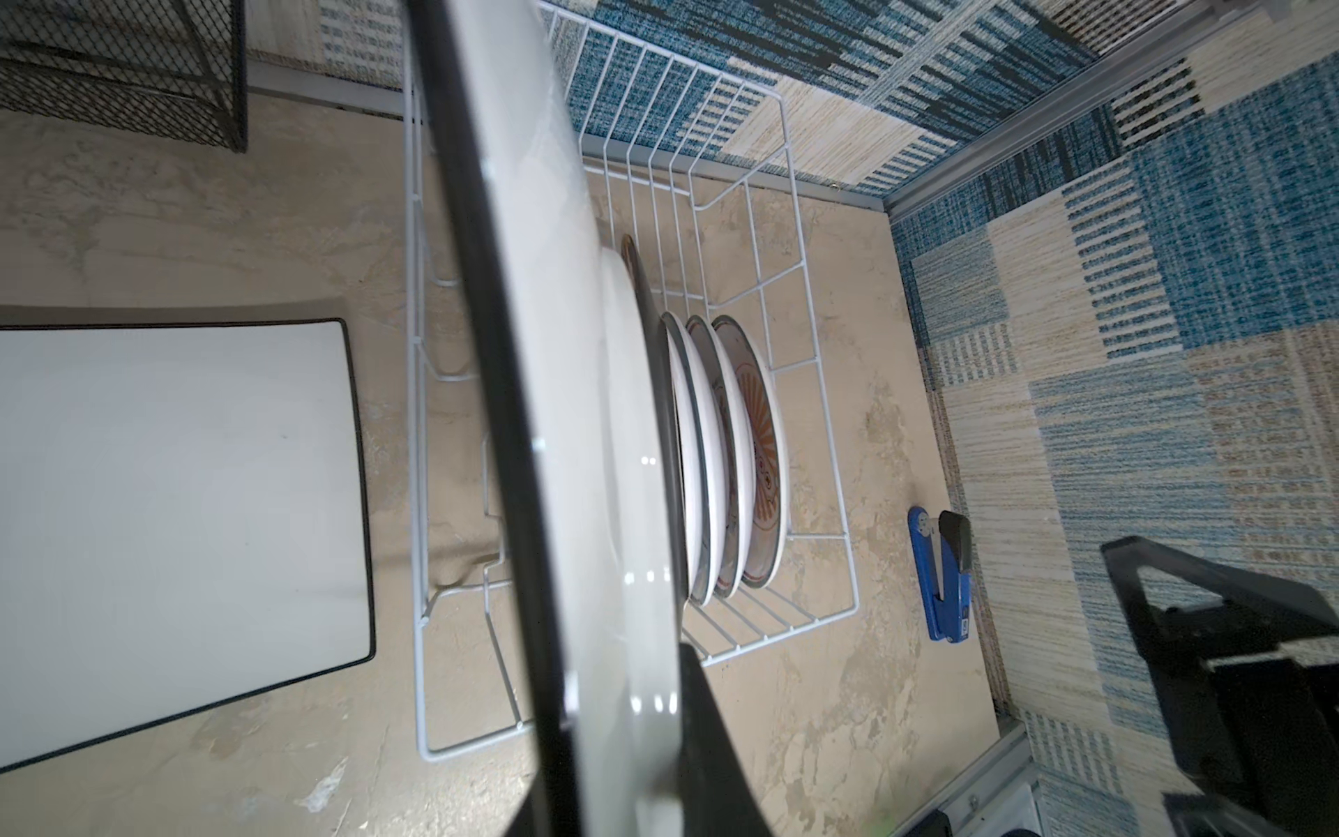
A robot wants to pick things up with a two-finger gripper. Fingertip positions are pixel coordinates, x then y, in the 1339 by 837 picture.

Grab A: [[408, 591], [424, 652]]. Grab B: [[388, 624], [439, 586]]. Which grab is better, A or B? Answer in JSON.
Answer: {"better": "B", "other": "too_narrow"}

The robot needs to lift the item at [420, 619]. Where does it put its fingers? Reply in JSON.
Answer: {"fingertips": [[385, 640], [446, 605]]}

